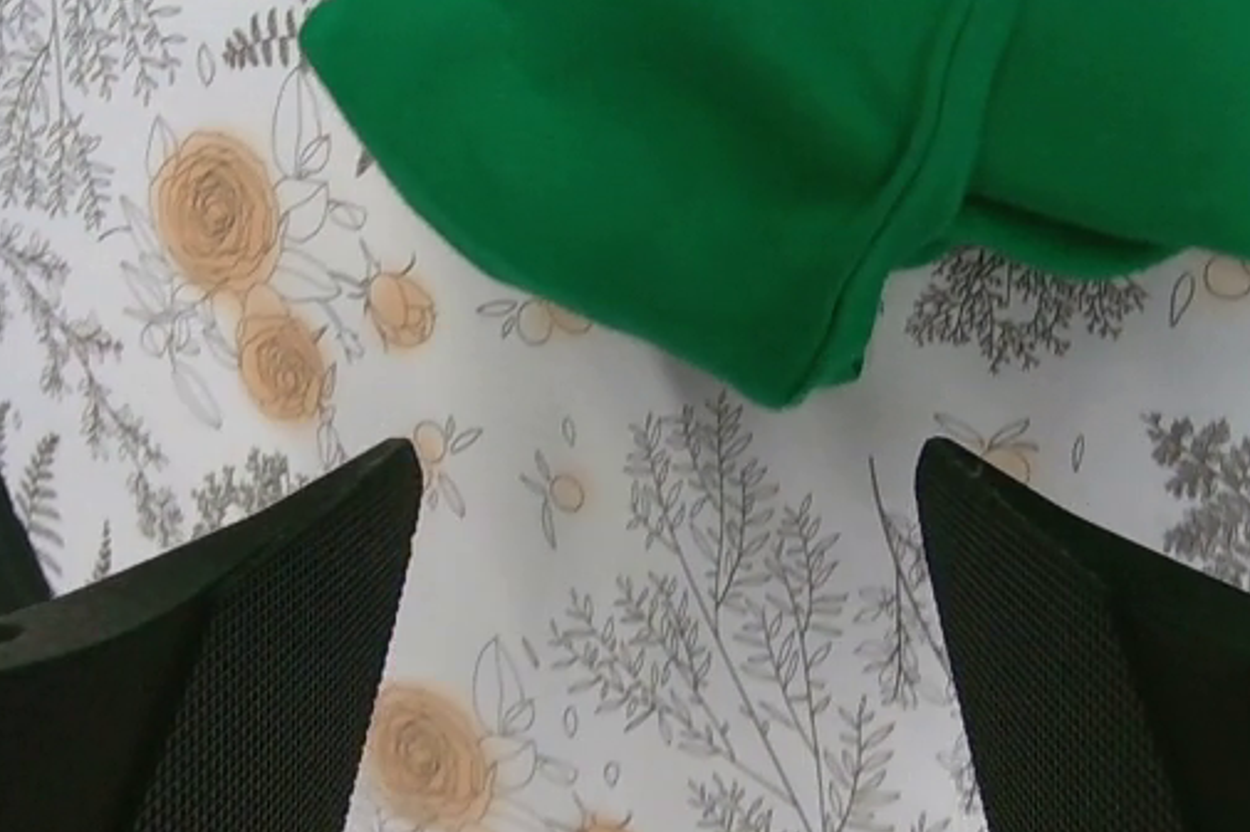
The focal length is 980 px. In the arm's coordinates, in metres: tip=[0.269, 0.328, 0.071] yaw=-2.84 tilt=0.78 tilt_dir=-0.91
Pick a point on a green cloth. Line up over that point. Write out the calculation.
Green cloth: pixel (719, 26)
Going straight down, the gripper lands at: (756, 391)
Offset right in the picture ≈ 0.011 m (measured in the arm's xy plane; from this camera angle, the point appears left of the landing spot)
Offset up in the picture ≈ 0.063 m
Picture right, in the arm's axes = (cos(yaw), sin(yaw)) = (cos(-2.84), sin(-2.84)) = (-0.955, -0.297)
Picture up, in the arm's axes = (-sin(yaw), cos(yaw)) = (0.297, -0.955)
Move = offset right · picture right + offset up · picture up = 0.011 · (-0.955, -0.297) + 0.063 · (0.297, -0.955) = (0.008, -0.063) m
Target = tip + move = (0.269, 0.328) + (0.008, -0.063) = (0.277, 0.265) m
Length of the move = √(0.008² + (-0.063)²) = 0.064 m
Already lined up (within 0.02 m)? 0.064 ≥ 0.02, so no
